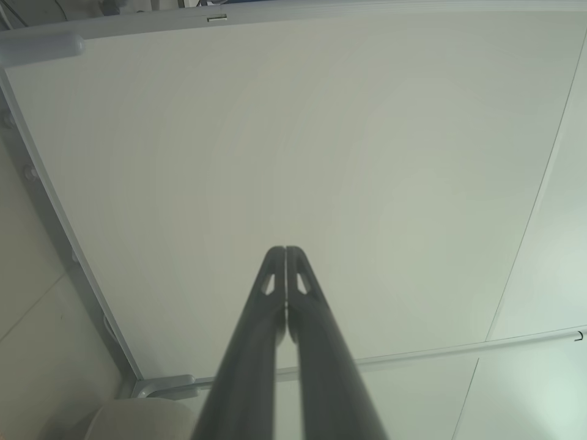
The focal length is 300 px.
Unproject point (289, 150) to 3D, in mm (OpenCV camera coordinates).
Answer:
(-9, -147, 634)

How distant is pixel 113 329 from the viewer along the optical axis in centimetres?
83.7

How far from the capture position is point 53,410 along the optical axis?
652 millimetres

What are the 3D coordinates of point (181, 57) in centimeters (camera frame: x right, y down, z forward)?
(-20.5, -29.9, 53.5)

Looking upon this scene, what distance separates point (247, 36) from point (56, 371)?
845 millimetres

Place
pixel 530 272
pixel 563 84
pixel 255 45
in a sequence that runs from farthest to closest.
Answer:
1. pixel 530 272
2. pixel 563 84
3. pixel 255 45

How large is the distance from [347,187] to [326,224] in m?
0.103

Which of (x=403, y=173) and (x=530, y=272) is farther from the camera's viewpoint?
(x=530, y=272)

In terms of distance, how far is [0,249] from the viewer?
562 mm

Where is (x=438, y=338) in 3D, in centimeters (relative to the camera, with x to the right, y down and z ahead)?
(46.1, 37.9, 96.6)

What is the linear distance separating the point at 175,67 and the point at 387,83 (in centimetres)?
40.7

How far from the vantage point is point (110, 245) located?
0.712m

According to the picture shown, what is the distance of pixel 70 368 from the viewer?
0.728 metres

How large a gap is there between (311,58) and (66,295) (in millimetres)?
805

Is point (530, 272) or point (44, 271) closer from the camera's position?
point (44, 271)

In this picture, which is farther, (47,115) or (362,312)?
(362,312)

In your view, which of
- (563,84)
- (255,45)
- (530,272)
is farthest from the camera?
(530,272)

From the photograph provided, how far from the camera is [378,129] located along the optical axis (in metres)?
0.629

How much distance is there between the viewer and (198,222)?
0.700m

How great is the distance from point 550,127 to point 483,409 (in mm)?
1088

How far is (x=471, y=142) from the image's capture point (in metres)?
0.659

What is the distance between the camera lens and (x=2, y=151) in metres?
0.584

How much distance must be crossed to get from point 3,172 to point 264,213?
54.6cm
